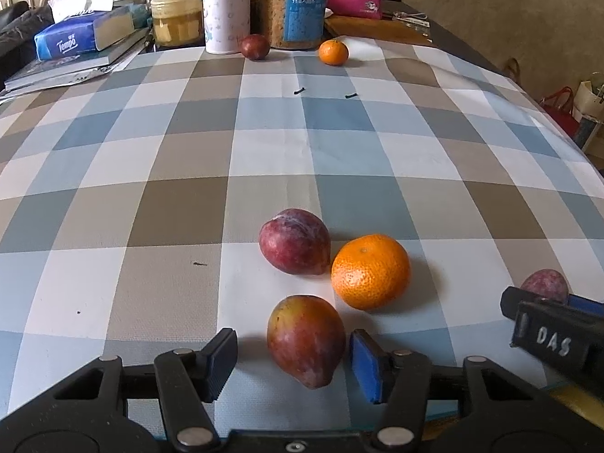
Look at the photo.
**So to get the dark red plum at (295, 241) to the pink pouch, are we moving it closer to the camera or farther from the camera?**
farther

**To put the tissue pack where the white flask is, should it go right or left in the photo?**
right

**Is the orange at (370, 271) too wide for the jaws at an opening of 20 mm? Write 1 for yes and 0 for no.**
1

